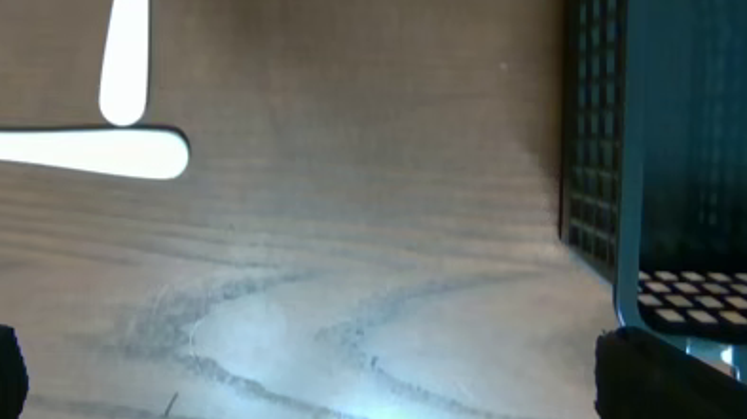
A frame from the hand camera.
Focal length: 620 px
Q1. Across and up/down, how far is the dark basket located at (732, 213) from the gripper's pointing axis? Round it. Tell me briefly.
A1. Shift 21cm to the right and 9cm down.

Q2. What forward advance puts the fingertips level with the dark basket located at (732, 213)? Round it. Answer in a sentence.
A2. The approach-axis offset between the TCP and the dark basket is 18cm.

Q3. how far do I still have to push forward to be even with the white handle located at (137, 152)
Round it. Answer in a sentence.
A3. The gripper's remaining advance to be level with the white handle located at (137, 152) is 19cm.

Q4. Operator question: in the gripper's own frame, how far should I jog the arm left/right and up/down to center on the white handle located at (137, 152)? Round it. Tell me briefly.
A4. Move the gripper 8cm to the left and 6cm down.

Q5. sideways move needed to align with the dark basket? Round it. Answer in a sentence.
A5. The left/right gap between the gripper fingers and the dark basket measures 21cm to the right.

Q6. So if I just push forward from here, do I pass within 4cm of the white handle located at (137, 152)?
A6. nope

